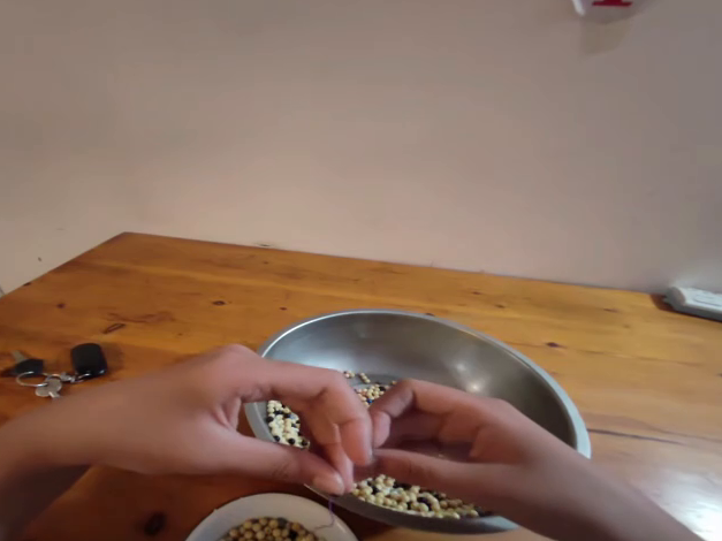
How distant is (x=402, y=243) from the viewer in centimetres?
66.8

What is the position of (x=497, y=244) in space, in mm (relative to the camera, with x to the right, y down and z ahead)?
(224, -50, 684)

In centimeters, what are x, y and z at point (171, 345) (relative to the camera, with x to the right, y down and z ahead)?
(-20.9, 10.8, 36.0)

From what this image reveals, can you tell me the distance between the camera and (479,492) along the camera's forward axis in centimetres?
13.3

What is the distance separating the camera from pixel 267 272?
572mm

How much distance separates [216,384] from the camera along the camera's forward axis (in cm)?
11.4

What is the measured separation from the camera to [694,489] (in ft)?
1.051

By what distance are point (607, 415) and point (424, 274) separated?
34.8 centimetres

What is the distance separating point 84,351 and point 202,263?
270 mm

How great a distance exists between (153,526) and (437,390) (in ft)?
0.783

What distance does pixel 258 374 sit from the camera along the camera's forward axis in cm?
12.2

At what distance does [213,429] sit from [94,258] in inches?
22.05

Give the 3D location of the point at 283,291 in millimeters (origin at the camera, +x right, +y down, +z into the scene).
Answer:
(-114, 40, 524)

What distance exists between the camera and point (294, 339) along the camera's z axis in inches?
12.66

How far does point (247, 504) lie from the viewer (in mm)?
191

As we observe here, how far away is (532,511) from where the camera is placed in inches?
5.02
